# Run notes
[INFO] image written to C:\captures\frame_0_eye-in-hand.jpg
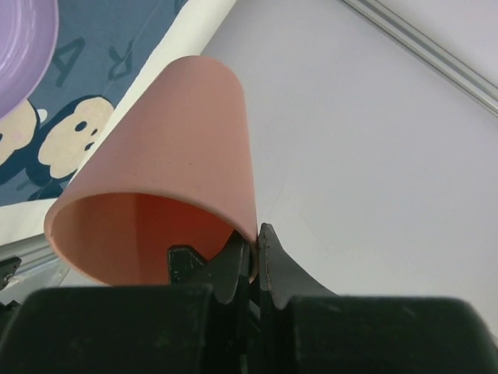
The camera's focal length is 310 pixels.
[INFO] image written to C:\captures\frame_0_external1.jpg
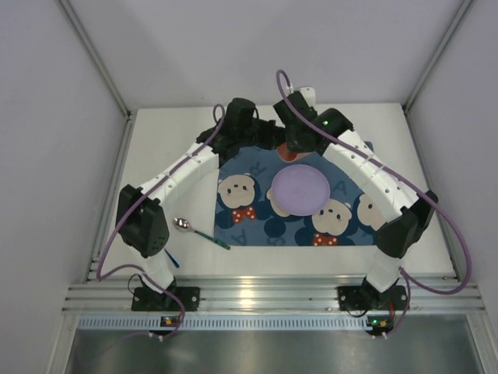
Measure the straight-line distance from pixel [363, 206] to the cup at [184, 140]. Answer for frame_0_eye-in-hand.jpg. about 59.4 cm
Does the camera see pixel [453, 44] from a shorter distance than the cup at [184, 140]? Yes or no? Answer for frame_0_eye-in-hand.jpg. no
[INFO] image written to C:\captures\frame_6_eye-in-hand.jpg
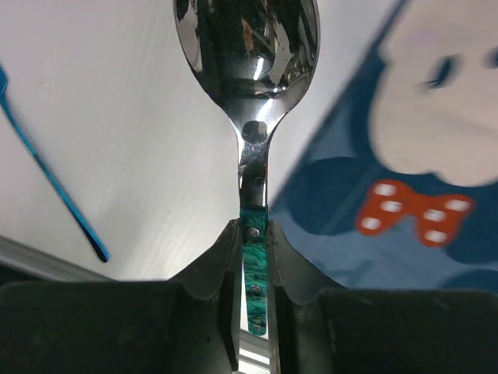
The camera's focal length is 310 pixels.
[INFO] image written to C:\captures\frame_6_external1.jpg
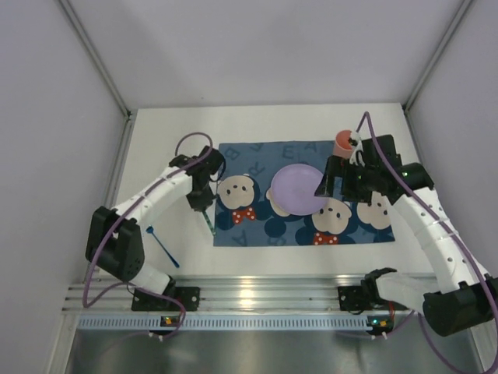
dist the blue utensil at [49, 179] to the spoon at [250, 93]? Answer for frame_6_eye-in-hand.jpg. about 20.9 cm
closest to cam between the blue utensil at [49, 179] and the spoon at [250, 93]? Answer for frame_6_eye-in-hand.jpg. the spoon
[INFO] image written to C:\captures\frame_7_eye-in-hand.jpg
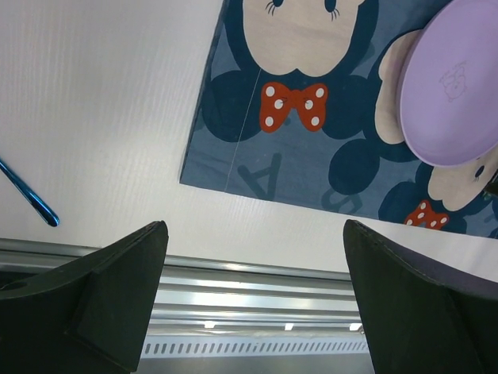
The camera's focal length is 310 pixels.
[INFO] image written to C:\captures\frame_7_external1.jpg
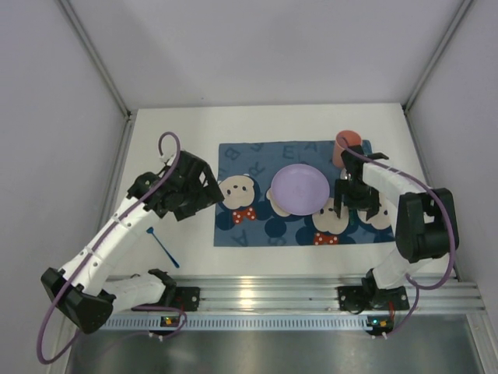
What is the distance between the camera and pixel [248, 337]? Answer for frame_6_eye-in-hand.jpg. about 33.0 cm
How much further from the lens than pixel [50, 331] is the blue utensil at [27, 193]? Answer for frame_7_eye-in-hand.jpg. about 22.0 cm
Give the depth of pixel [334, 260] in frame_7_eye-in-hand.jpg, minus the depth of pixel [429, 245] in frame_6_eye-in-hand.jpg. 18.6 cm
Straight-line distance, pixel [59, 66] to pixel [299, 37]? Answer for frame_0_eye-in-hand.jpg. about 46.4 cm
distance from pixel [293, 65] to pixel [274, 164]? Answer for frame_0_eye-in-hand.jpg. about 21.0 cm
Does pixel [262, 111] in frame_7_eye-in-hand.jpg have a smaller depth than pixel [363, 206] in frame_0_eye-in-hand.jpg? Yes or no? yes
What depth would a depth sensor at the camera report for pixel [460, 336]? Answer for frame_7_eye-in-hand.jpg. about 6.3 cm
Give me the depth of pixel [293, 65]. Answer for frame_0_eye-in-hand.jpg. about 64.2 cm
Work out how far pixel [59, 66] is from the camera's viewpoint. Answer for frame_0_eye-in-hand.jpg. about 34.1 cm
